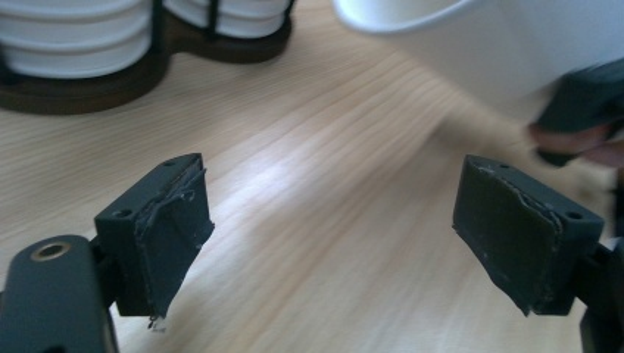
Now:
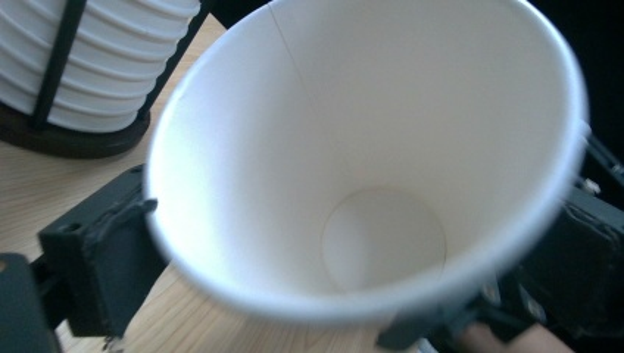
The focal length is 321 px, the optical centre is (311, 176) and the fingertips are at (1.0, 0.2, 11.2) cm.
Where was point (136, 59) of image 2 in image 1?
out of view
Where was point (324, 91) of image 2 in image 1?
out of view
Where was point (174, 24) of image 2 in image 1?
out of view
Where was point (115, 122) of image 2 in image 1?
[267, 25]
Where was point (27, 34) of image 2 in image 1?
out of view
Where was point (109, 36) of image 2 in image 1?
out of view
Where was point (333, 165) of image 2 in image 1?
out of view
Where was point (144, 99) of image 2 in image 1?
[287, 0]
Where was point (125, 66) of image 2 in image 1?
out of view
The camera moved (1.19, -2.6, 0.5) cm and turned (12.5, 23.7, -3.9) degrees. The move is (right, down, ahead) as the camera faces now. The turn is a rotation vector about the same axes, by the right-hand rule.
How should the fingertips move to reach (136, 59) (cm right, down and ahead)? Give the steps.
In image 1: out of view, so can't triangulate
Estimated depth ≈ 16.9 cm
Right of the camera ≈ -9.4 cm
Down from the camera ≈ -6.2 cm
From the fingertips = (right, down, depth) - fingertips = (-9.4, -6.2, 16.9) - (1.0, 0.2, 11.2) = (-10.4, -6.4, 5.7) cm
Between the fingers? no
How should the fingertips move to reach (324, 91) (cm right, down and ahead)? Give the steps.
In image 1: out of view, so can't triangulate
Estimated depth ≈ 10.2 cm
Right of the camera = (x - centre x) · depth / focal length = (324 - 311) · 10.2 / 321 = 0.4 cm
Down from the camera = (y - centre y) · depth / focal length = (91 - 176) · 10.2 / 321 = -2.7 cm
From the fingertips = (right, down, depth) - fingertips = (0.4, -2.7, 10.2) - (1.0, 0.2, 11.2) = (-0.6, -2.9, -1.0) cm
Between the fingers? no
